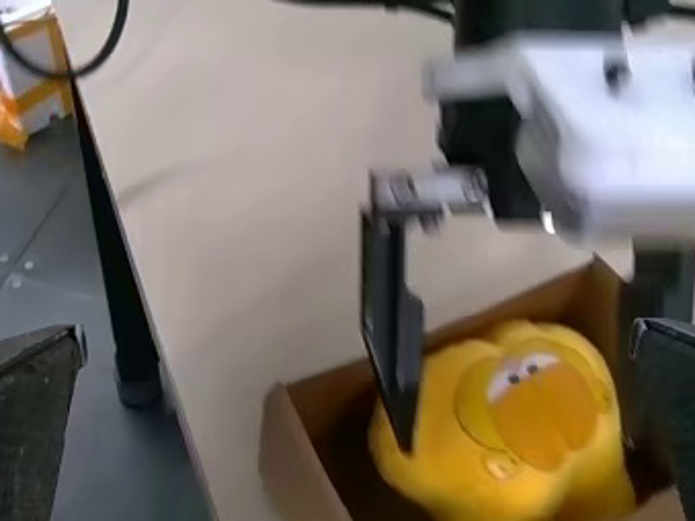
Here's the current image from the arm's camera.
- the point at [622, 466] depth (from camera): 0.270m
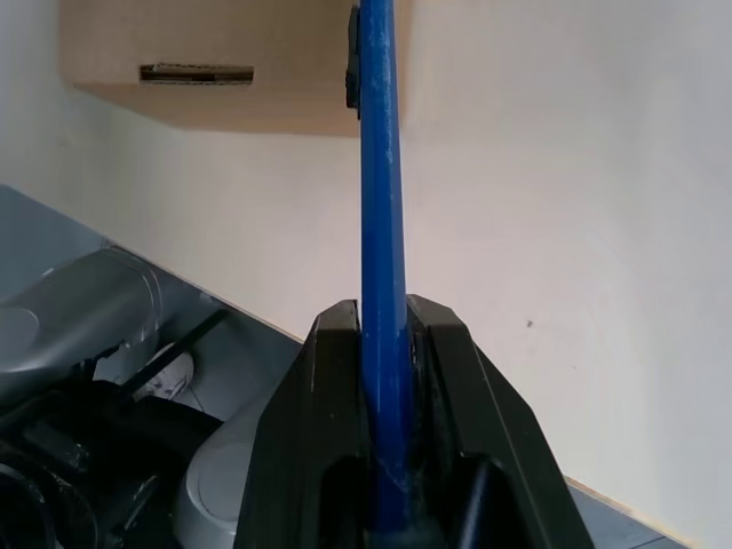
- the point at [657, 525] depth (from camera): 0.175m
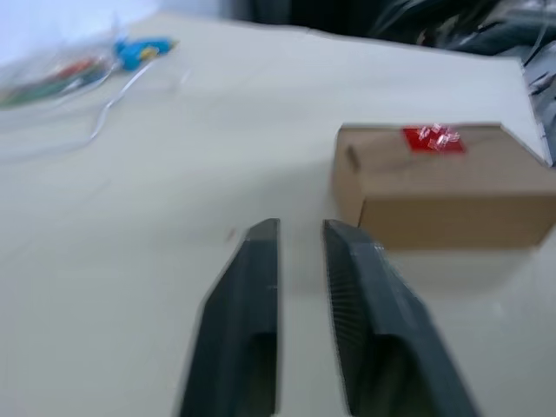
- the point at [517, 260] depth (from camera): 0.271m
